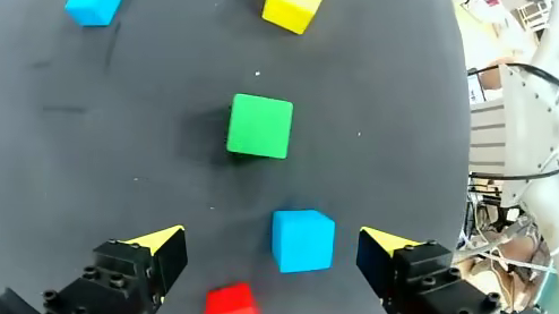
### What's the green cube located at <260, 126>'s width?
Looks like 3.1 centimetres.

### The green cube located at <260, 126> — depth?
Approximately 11.9 centimetres.

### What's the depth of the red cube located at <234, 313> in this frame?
Estimated at 11.2 centimetres.

